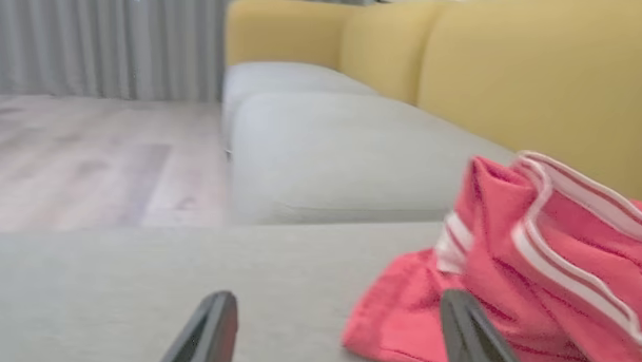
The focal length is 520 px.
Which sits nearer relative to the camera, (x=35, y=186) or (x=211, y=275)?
(x=211, y=275)

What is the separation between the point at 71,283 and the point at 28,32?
370.1 cm

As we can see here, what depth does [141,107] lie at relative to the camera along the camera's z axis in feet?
10.940

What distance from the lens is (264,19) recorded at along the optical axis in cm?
287.6

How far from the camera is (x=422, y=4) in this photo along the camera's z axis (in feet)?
6.336

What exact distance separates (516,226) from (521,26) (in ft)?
3.420

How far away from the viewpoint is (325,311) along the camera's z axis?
325mm

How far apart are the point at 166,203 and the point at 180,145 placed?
0.835 m

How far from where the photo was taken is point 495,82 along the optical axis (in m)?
1.273

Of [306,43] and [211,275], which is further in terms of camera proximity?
[306,43]

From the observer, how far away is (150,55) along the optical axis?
3645mm

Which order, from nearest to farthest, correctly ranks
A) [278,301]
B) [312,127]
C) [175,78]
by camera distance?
1. [278,301]
2. [312,127]
3. [175,78]

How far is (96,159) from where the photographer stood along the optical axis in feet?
6.906

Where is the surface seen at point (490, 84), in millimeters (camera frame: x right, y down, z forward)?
(417, -232, 1304)

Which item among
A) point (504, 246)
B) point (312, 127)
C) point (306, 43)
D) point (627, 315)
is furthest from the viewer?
point (306, 43)

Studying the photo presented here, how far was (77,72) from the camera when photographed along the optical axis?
3589 millimetres

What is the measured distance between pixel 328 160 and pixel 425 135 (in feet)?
1.037

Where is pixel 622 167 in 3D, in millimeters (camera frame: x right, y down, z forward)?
(490, -23, 831)

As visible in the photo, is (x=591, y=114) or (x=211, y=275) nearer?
(x=211, y=275)

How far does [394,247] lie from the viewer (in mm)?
443

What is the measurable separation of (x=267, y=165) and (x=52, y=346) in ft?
1.942

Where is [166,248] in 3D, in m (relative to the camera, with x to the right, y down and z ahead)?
(-0.126, 0.055, 0.419)

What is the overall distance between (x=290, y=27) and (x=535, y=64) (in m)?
1.956
